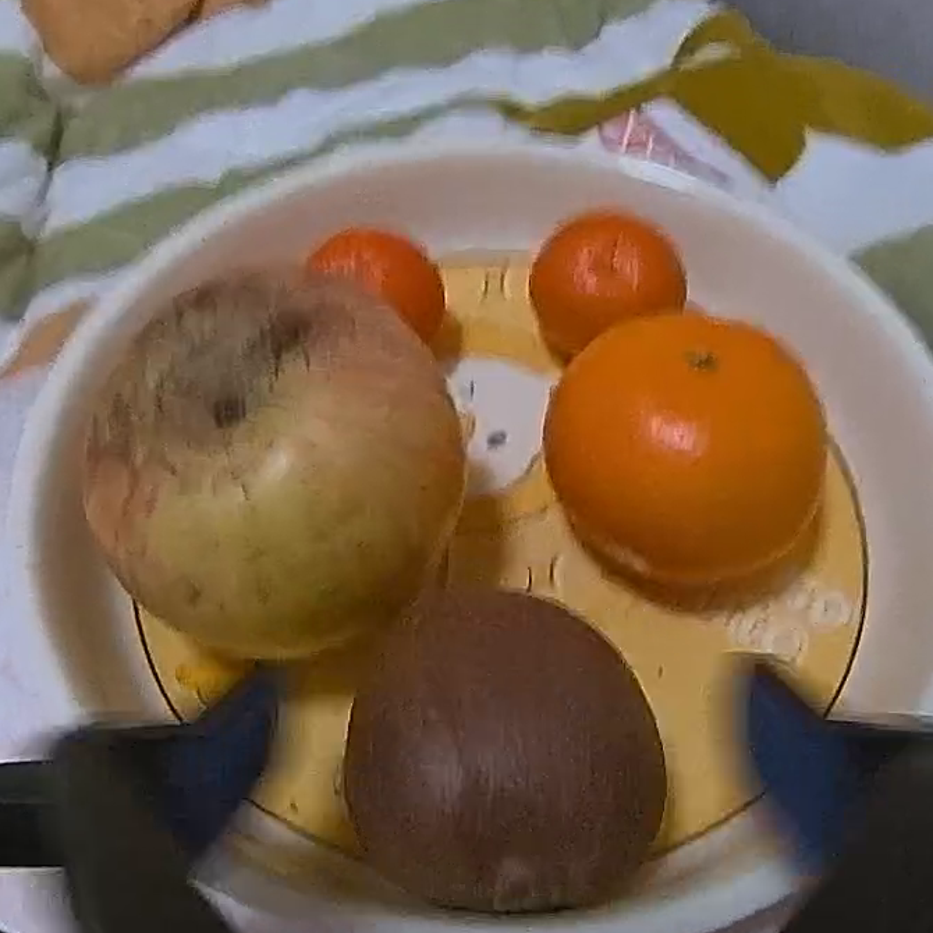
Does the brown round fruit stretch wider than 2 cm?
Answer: yes
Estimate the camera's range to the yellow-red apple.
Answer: 16.4 cm
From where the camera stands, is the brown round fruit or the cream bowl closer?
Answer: the brown round fruit
